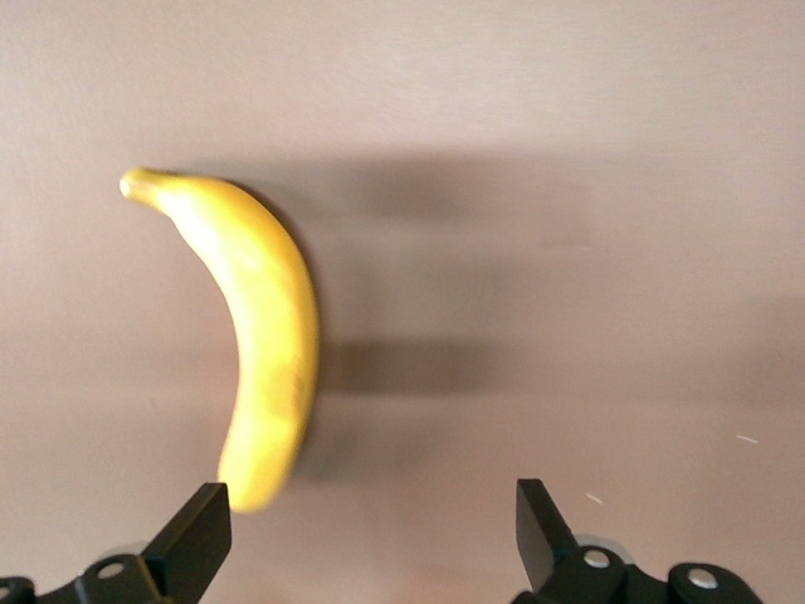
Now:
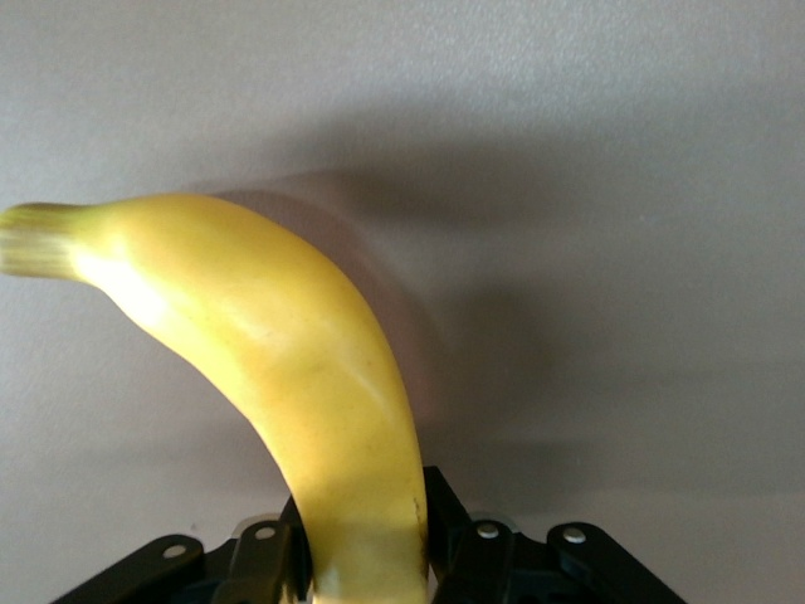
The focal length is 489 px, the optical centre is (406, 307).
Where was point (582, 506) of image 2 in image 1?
[389, 417]
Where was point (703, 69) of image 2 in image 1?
[464, 199]
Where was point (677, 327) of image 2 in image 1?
[445, 322]
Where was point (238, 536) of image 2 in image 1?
on the gripper
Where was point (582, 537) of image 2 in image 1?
on the gripper
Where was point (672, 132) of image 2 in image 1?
[448, 224]
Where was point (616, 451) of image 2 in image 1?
[410, 386]
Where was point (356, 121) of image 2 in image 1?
[295, 185]
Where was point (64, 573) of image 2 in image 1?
[52, 422]
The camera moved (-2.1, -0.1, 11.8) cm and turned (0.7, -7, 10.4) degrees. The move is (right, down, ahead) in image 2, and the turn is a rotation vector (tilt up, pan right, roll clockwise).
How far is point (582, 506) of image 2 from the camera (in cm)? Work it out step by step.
Same point in image 1: (389, 417)
Lens distortion: small
With the camera's turn undone = (389, 417) rotated by (-0.7, 7, -10.4) degrees = (469, 420)
Parallax in x = 469 - 582 = -113 px
Pixels from centre = 469 - 406 = 63 px
Depth = (focal length × move right - pixels from centre × move ahead) / parallax = (489 × (-2.1) - 63 × 11.8) / (-113) = (-1026.9 - 743.4) / (-113) = -1770.3 / (-113) = 15.7 cm
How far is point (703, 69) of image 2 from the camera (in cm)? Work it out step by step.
Same point in image 1: (464, 199)
Lens distortion: small
With the camera's turn undone = (464, 199) rotated by (-0.7, 7, -10.4) degrees = (505, 189)
Parallax in x = 505 - 703 = -198 px
Pixels from centre = 505 - 406 = 99 px
Depth = (focal length × move right - pixels from centre × move ahead) / parallax = (489 × (-2.1) - 99 × 11.8) / (-198) = (-1026.9 - 1168.2) / (-198) = -2195.1 / (-198) = 11.1 cm
